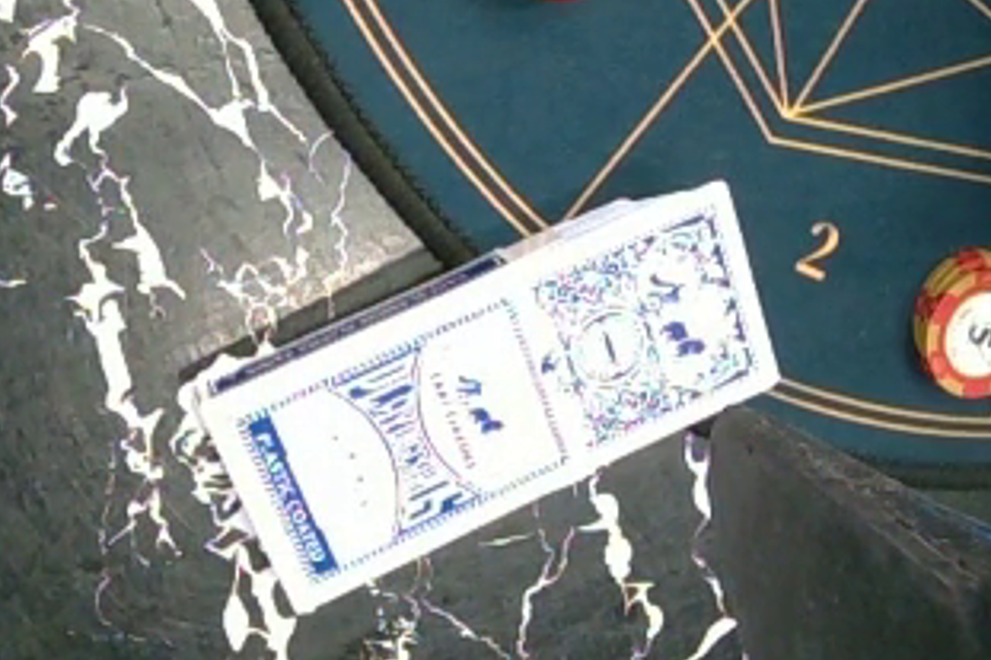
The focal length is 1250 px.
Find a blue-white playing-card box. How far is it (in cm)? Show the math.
Pixel: (587, 342)
Opposite edges: (239, 502), (750, 279)
Size in pixels = √((750 − 239)² + (502 − 279)²) = 558 px
True size ≈ 14.9 cm
Distance = focal length × true size ÷ size in pixels = 1250 × 14.9 ÷ 558 = 33.4 cm
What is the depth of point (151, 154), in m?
0.318
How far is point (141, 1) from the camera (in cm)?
31.0
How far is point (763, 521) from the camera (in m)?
0.133
